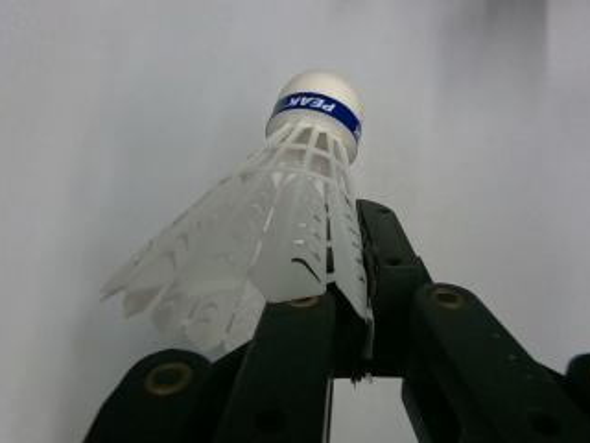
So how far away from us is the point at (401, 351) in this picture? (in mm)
78
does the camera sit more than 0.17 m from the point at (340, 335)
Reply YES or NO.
NO
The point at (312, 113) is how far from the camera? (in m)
0.123
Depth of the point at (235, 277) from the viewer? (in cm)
8.9
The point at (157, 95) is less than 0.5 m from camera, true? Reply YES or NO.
YES
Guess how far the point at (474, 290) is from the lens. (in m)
0.212
